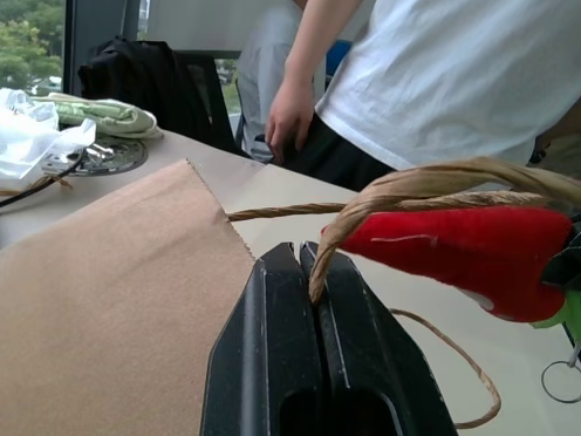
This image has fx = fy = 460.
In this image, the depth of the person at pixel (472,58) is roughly 0.710 meters.
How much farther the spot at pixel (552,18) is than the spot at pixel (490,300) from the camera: 0.516 meters.
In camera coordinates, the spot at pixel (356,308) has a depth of 0.069 meters.
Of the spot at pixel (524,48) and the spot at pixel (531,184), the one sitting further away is the spot at pixel (524,48).
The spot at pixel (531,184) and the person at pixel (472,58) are 0.693 meters apart.
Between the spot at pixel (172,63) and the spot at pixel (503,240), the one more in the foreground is the spot at pixel (503,240).
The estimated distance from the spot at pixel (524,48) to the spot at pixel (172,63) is 0.625 meters.
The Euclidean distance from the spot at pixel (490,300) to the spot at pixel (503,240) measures 0.027 meters.
